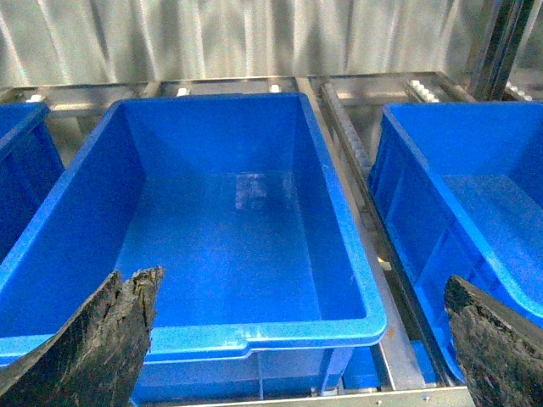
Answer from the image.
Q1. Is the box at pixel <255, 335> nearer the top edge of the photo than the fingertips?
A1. no

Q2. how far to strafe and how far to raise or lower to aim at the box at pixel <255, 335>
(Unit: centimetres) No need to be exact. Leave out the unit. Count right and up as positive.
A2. [-2, -15]

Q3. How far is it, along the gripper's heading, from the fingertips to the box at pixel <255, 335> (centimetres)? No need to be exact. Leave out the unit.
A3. 10

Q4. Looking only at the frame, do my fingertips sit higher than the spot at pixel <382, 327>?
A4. yes

